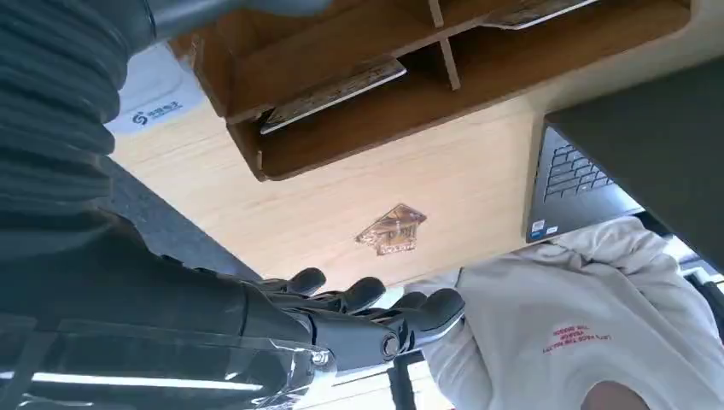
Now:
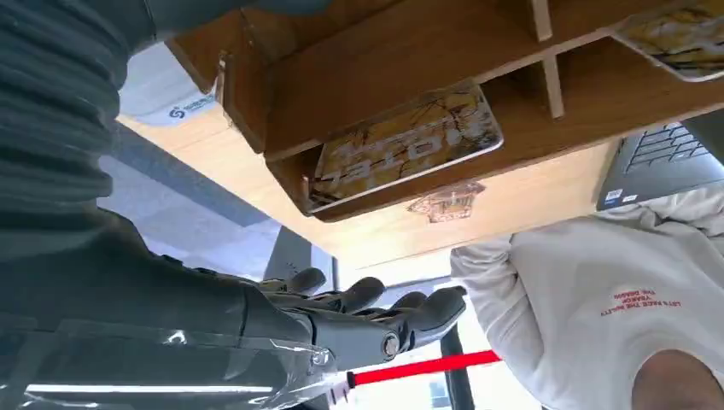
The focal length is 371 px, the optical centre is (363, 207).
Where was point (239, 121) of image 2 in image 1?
[206, 85]
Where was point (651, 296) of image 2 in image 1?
[585, 331]
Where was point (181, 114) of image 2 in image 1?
[144, 120]
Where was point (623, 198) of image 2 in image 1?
[547, 230]
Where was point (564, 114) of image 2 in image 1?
[460, 86]
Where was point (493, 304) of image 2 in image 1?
[442, 349]
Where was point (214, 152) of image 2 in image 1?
[170, 168]
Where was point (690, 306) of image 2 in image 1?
[618, 338]
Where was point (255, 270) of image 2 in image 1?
hidden
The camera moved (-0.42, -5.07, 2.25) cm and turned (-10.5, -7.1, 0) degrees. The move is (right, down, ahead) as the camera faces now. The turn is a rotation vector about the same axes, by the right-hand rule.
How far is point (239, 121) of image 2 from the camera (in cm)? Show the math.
Match in image 1: (206, 85)
Lens distortion: small
With the camera's turn undone = (206, 85) rotated by (10.5, 7.1, 0) degrees = (248, 12)
Parallax in y = 12 - 121 = -109 px
Pixels from centre = 12 - 207 = -195 px
Depth = (focal length · move down - pixels from centre · move ahead) / parallax = (371 · (-5.07) - (-195) · 2.25) / (-109) = (-1880.97 - (-438.75)) / (-109) = -1442.22 / (-109) = 13.2 cm
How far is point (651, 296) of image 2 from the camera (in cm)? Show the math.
Match in image 1: (585, 331)
Lens distortion: small
With the camera's turn undone = (585, 331) rotated by (10.5, 7.1, 0) degrees = (641, 266)
Parallax in y = 266 - 296 = -30 px
Pixels from centre = 266 - 207 = 59 px
Depth = (focal length · move down - pixels from centre · move ahead) / parallax = (371 · (-5.07) - 59 · 2.25) / (-30) = (-1880.97 - 132.75) / (-30) = -2013.72 / (-30) = 67.1 cm
